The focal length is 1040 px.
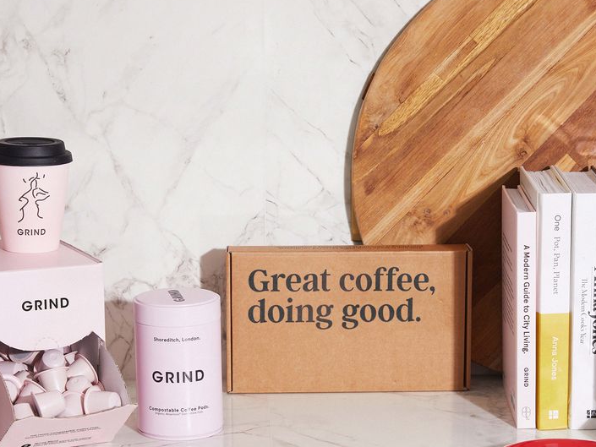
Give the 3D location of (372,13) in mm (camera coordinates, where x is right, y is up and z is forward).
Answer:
(90, 254, 1266)

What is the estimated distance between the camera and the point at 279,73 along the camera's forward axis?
4.21ft

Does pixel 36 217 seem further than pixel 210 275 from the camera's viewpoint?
No

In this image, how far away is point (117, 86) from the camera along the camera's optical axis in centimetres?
129

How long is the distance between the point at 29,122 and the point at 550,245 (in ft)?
2.10

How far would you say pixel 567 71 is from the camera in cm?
126

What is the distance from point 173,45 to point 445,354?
0.50 meters

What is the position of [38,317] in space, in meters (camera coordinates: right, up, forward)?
(-0.26, -0.10, 1.07)

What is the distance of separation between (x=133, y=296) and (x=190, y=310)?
25 centimetres

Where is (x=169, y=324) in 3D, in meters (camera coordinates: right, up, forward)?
(-0.14, -0.11, 1.11)

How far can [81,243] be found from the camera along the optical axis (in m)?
1.32

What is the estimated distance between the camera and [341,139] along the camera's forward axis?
1.30m

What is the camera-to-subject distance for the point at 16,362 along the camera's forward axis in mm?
1086

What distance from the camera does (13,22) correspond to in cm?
127

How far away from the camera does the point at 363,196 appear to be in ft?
4.24

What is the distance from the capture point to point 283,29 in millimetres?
1275

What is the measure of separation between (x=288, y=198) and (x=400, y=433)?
339mm

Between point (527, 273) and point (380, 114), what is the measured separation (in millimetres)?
283

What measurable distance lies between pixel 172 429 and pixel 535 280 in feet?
1.39
